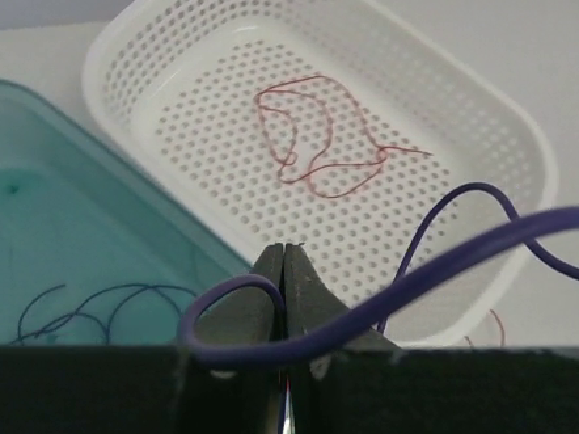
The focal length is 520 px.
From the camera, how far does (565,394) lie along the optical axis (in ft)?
0.10

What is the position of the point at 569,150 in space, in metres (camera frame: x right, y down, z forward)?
(0.275, -0.066, 0.509)

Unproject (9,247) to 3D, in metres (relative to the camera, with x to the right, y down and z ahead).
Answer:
(-0.235, 0.025, 0.421)

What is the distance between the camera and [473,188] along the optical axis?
0.46 metres

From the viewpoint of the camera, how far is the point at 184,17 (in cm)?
45.6

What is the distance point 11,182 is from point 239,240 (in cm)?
23.0

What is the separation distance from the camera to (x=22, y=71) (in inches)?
18.98

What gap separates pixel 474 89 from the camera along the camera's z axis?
1.395ft

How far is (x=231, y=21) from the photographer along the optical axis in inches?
19.67

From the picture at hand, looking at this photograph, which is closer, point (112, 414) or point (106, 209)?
point (112, 414)

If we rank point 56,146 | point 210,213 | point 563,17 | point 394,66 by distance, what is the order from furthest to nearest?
point 563,17, point 394,66, point 56,146, point 210,213

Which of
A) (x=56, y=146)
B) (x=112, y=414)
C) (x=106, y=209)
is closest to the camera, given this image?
(x=112, y=414)

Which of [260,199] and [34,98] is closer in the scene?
[34,98]

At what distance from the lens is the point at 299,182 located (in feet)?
1.51

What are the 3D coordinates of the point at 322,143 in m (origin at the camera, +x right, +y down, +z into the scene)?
(0.027, -0.067, 0.477)

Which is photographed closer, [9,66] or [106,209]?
[106,209]

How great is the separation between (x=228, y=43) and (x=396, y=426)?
20.18 inches

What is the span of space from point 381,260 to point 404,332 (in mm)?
87

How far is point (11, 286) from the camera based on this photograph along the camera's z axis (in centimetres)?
40.9

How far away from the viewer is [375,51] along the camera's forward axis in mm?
465

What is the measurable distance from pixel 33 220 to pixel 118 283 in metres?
0.09

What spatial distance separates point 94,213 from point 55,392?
1.417ft

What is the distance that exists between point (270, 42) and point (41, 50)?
0.741 feet
